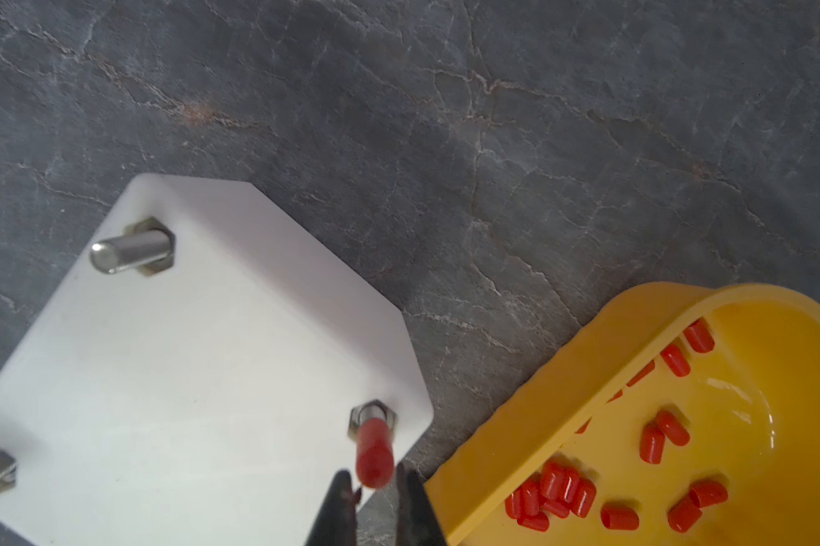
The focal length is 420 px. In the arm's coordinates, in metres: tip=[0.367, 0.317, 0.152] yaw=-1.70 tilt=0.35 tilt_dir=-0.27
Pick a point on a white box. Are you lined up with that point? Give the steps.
White box: at (172, 402)
Going straight down, the gripper lands at: (369, 433)
Offset right in the image ≈ -0.057 m
Offset up in the image ≈ 0.010 m
Image right, in the arm's axes = (cos(yaw), sin(yaw)) = (cos(-1.70), sin(-1.70)) = (-0.129, -0.992)
Image up, in the arm's axes = (-sin(yaw), cos(yaw)) = (0.992, -0.129)
Move = offset right × image right + offset up × image up = -0.057 × (-0.129, -0.992) + 0.010 × (0.992, -0.129) = (0.017, 0.055) m
Target = tip + move = (0.367, 0.317) + (0.017, 0.055) = (0.384, 0.372) m
Length of the move = √(0.017² + 0.055²) = 0.058 m
Lined up (within 0.02 m)? 0.058 ≥ 0.02, so no
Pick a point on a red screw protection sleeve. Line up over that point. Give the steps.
Red screw protection sleeve: at (373, 457)
Going straight down, the gripper lands at: (369, 433)
Offset right in the image ≈ 0.000 m
Offset up in the image ≈ 0.008 m (measured parallel to the ground, though from here the point appears below the landing spot)
Image right, in the arm's axes = (cos(yaw), sin(yaw)) = (cos(-1.70), sin(-1.70)) = (-0.129, -0.992)
Image up, in the arm's axes = (-sin(yaw), cos(yaw)) = (0.992, -0.129)
Move = offset right × image right + offset up × image up = 0.000 × (-0.129, -0.992) + 0.008 × (0.992, -0.129) = (0.008, -0.001) m
Target = tip + move = (0.367, 0.317) + (0.008, -0.001) = (0.375, 0.316) m
Length of the move = √(0.008² + (-0.001)²) = 0.008 m
Lined up to begin with (within 0.02 m)? 0.008 < 0.02, so yes
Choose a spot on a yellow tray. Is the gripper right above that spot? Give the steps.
Yellow tray: at (802, 543)
Going straight down, the gripper lands at: (369, 433)
Offset right in the image ≈ 0.235 m
Offset up in the image ≈ -0.102 m
Image right, in the arm's axes = (cos(yaw), sin(yaw)) = (cos(-1.70), sin(-1.70)) = (-0.129, -0.992)
Image up, in the arm's axes = (-sin(yaw), cos(yaw)) = (0.992, -0.129)
Move = offset right × image right + offset up × image up = 0.235 × (-0.129, -0.992) + (-0.102) × (0.992, -0.129) = (-0.131, -0.220) m
Target = tip + move = (0.367, 0.317) + (-0.131, -0.220) = (0.236, 0.097) m
Length of the move = √((-0.131)² + (-0.220)²) = 0.256 m
Lined up (within 0.02 m)? 0.256 ≥ 0.02, so no
